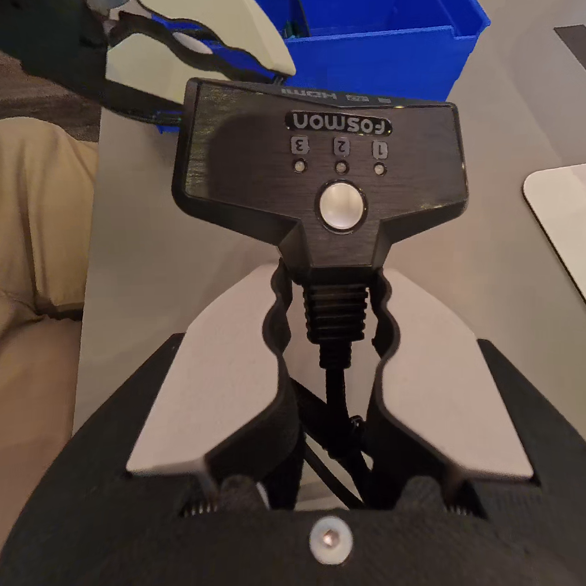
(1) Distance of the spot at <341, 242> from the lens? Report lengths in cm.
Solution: I'd estimate 11.4 cm.
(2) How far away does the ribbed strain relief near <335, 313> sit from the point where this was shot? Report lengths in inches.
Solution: About 4.8 in.
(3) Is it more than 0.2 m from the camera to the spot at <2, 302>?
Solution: Yes.
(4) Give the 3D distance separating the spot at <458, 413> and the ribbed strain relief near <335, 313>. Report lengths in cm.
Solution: That's roughly 6.0 cm.
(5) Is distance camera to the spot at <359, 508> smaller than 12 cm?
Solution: No.
